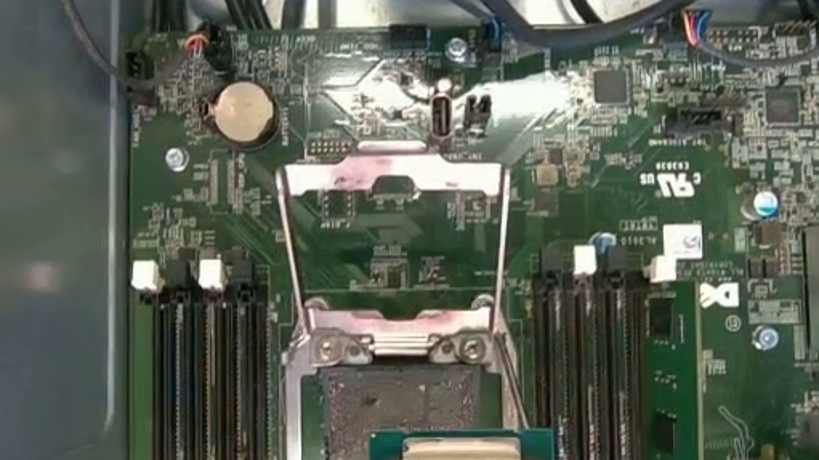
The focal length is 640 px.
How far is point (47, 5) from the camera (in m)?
0.17
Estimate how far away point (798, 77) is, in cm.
21.4
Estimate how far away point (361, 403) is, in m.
0.20
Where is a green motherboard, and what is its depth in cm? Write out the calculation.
Location: (648, 153)
Edge pixels: (129, 312), (806, 310)
Size in pixels = sqrt((806 - 129)**2 + (312 - 310)**2) = 677 px
Real size ~ 22.4 cm
Depth = focal length * real size / size in pixels = 640 * 22.4 / 677 = 21.2 cm
